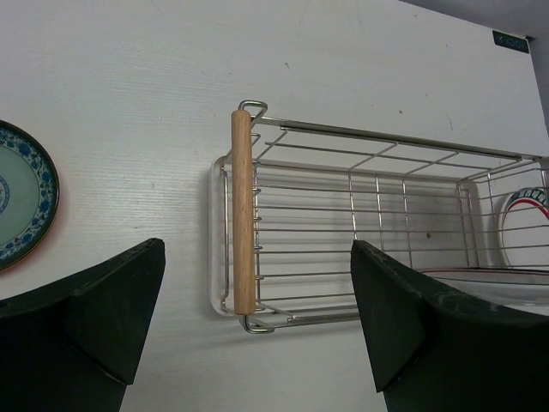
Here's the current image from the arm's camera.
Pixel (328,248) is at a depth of 45 cm.
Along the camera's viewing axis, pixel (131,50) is 41 cm out.
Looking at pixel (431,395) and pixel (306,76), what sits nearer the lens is pixel (431,395).
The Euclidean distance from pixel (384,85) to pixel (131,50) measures 38 cm.
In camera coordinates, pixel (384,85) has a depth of 55 cm.
